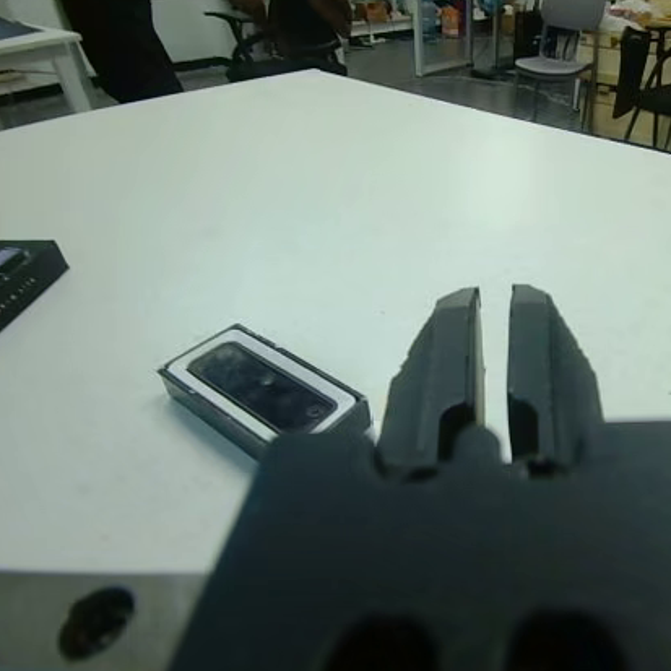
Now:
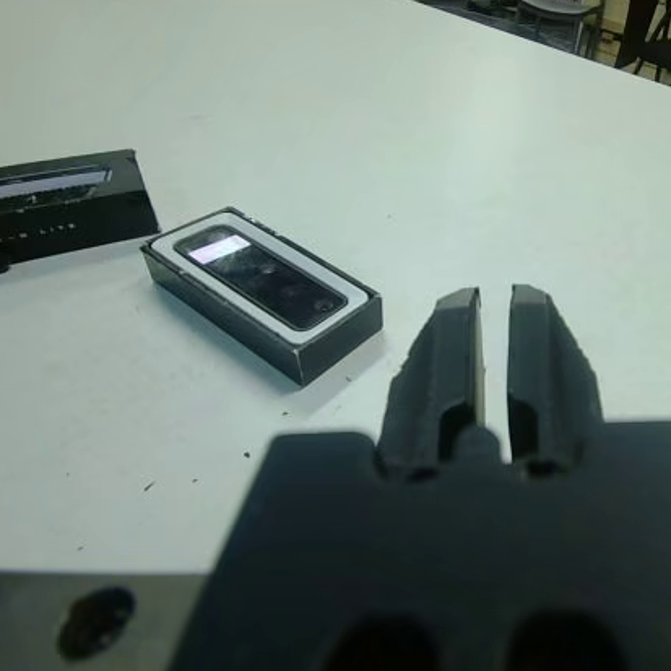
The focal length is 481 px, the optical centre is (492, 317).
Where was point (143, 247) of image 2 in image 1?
[160, 370]
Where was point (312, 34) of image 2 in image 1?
[316, 138]
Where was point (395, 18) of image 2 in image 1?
[391, 112]
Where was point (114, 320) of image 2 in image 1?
[136, 437]
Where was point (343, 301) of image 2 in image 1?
[333, 406]
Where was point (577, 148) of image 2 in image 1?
[558, 223]
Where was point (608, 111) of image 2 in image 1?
[588, 182]
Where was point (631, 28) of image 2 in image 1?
[624, 80]
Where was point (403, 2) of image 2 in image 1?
[402, 95]
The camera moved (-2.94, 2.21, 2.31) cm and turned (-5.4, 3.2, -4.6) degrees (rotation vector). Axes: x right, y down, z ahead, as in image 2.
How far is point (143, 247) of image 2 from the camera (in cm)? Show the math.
Same point in image 1: (160, 370)
Lens distortion: small
With the camera's turn undone = (160, 370) rotated by (5.4, -3.2, 4.6) degrees = (118, 297)
Shift in y = 297 - 247 = 50 px
Pixels from centre = 297 - 317 = -20 px
Depth = (focal length * move down - pixels from centre * move ahead) / shift = (481 * 2.21 - (-20) * 2.31) / 50 = (1063.01 - (-46.2)) / 50 = 1109.21 / 50 = 22.2 cm
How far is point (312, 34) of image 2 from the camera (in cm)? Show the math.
Same point in image 1: (316, 138)
Lens distortion: small
With the camera's turn undone = (316, 138) rotated by (5.4, -3.2, 4.6) degrees = (294, 64)
Shift in y = 64 - 34 = 30 px
Pixels from centre = 64 - 317 = -253 px
Depth = (focal length * move down - pixels from centre * move ahead) / shift = (481 * 2.21 - (-253) * 2.31) / 30 = (1063.01 - (-584.43)) / 30 = 1647.44 / 30 = 54.9 cm
